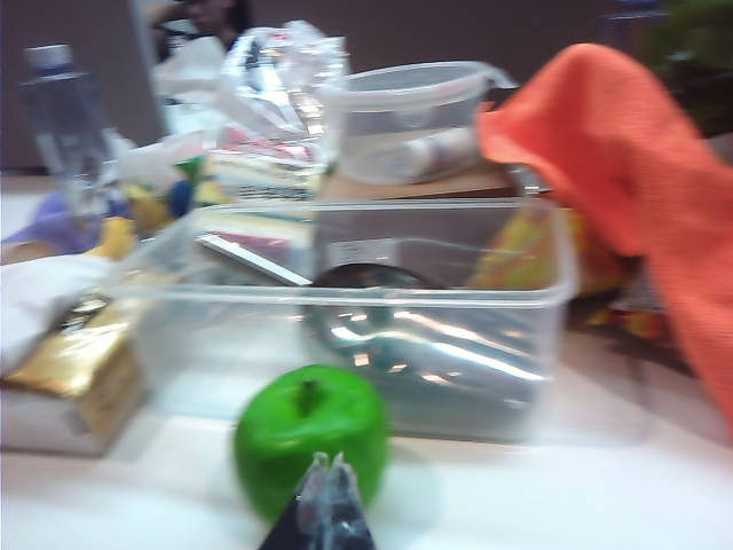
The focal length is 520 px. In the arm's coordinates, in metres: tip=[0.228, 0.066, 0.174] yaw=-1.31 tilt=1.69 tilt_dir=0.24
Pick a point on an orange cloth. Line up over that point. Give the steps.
Orange cloth: at (597, 125)
Going straight down, the gripper lands: below the picture
Offset right in the picture ≈ 0.149 m
Offset up in the picture ≈ 0.276 m
Picture right, in the arm's axes = (cos(yaw), sin(yaw)) = (cos(-1.31), sin(-1.31)) = (0.258, -0.966)
Picture up, in the arm's axes = (-sin(yaw), cos(yaw)) = (0.966, 0.258)
Move = offset right · picture right + offset up · picture up = 0.149 · (0.258, -0.966) + 0.276 · (0.966, 0.258) = (0.305, -0.073) m
Target = tip + move = (0.228, 0.066) + (0.305, -0.073) = (0.533, -0.007) m
Length of the move = √(0.305² + (-0.073)²) = 0.314 m
Lined up to begin with (within 0.02 m)? 0.314 ≥ 0.02, so no
